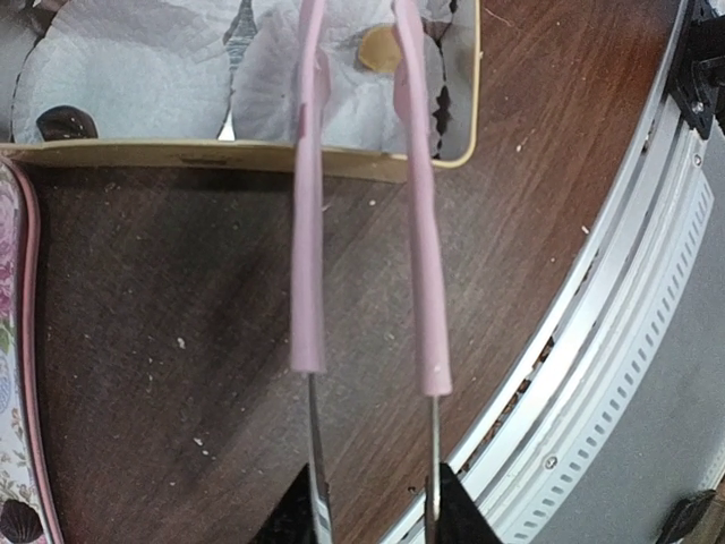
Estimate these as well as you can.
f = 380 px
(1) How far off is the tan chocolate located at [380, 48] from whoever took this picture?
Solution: Its depth is about 14.4cm.
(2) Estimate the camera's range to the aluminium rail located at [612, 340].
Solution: About 22.6cm from the camera.
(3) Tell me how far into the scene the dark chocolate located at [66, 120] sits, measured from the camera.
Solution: Looks like 11.6cm.
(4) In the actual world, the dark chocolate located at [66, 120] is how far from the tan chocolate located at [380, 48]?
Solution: That's roughly 14.0cm.
